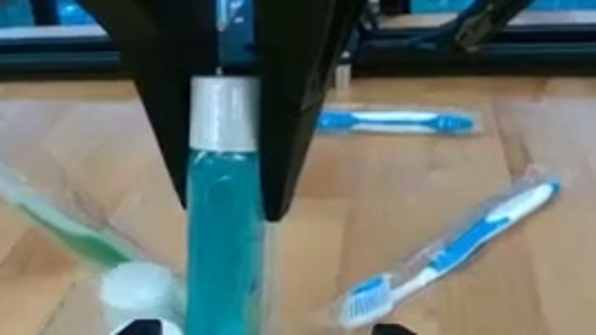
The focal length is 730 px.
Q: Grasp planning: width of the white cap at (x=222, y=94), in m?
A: About 0.017 metres.
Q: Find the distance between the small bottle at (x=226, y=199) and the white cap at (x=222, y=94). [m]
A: Estimated: 0.028 metres.
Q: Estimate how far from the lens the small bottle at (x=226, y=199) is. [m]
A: I'd say 0.197 metres.
